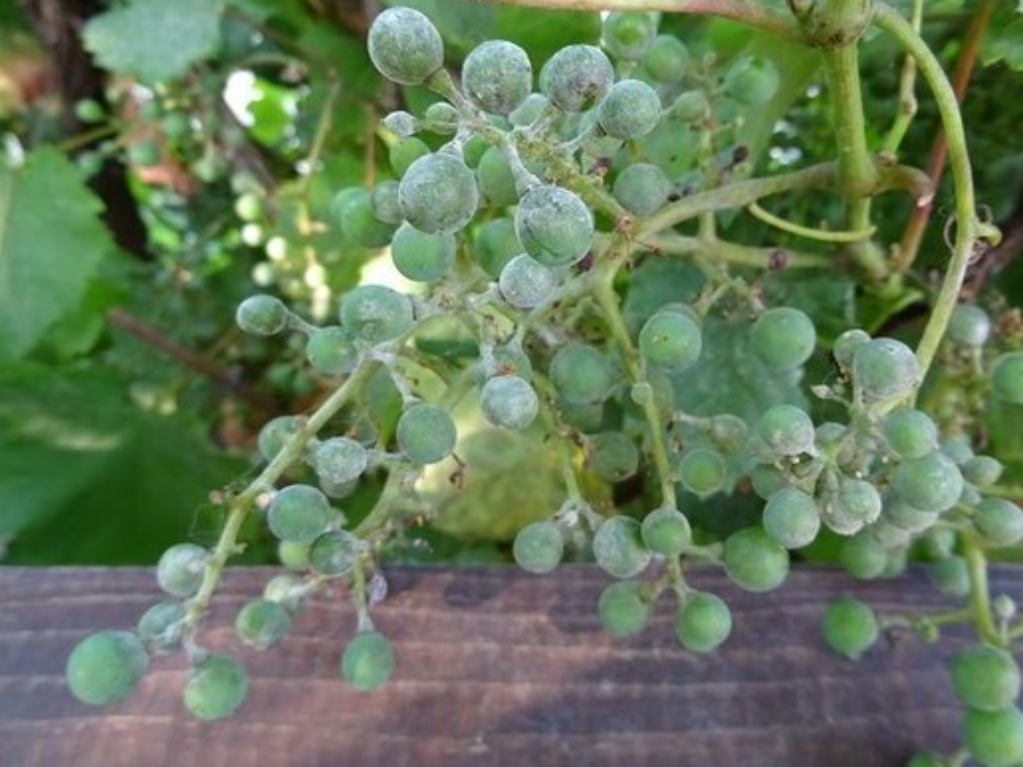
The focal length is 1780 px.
estimated width of the unripe grape berry @ x=106, y=666 (centimetres) ... 0.9
3D distance between the unripe grape berry @ x=106, y=666 and the green grape @ x=554, y=226 (centimetres) ... 8.6
the unripe grape berry @ x=106, y=666-the green grape @ x=554, y=226 closer to camera ... green grape
